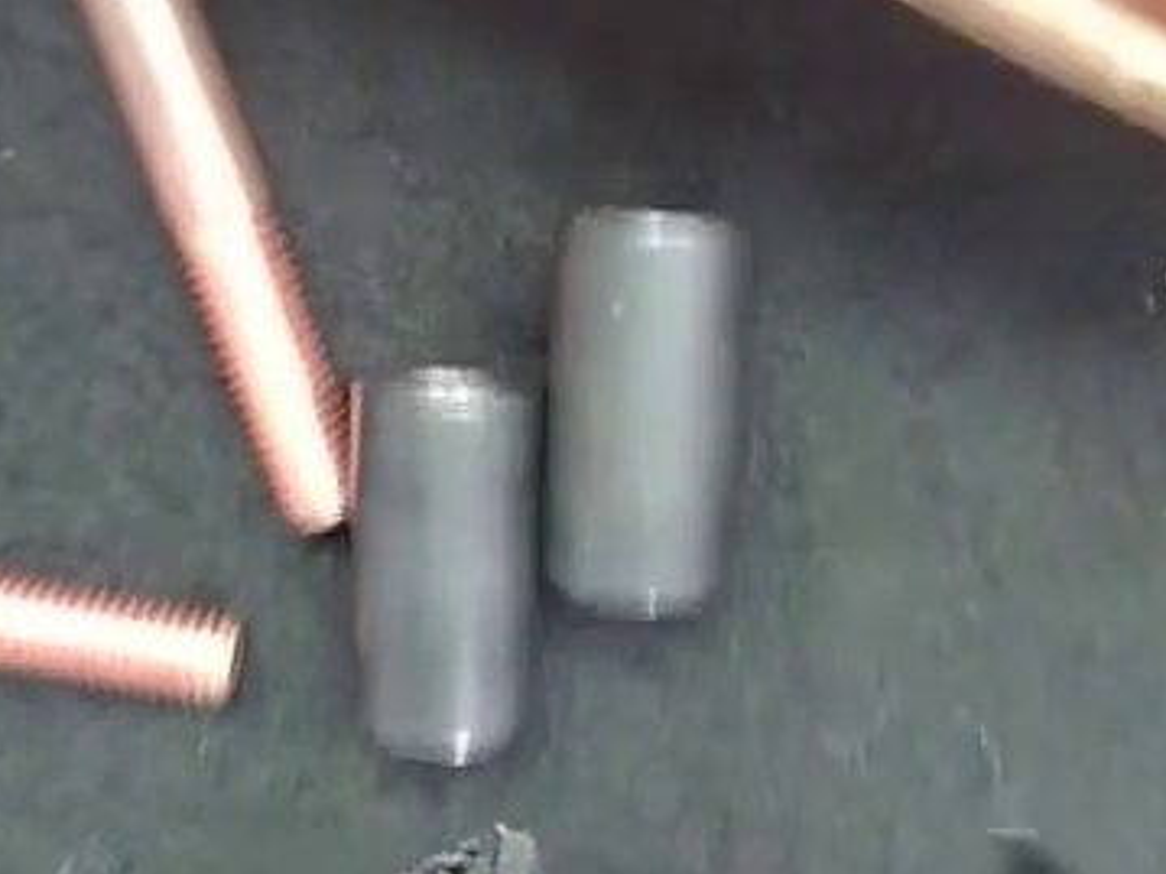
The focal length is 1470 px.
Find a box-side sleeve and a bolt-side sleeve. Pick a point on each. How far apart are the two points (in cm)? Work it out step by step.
Box-side sleeve: at (638, 411), depth ≈ 14.1 cm
Bolt-side sleeve: at (443, 560), depth ≈ 14.3 cm
Offset across the image ≈ 2.4 cm
Depth offset = 14.3 − 14.1 = 0.2 cm
Total distance = √(offset across the image² + depth offset²) = √(2.4² + 0.2²) = 2.4 cm
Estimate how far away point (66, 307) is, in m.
0.15
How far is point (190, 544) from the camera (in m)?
0.15
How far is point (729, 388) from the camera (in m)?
0.14
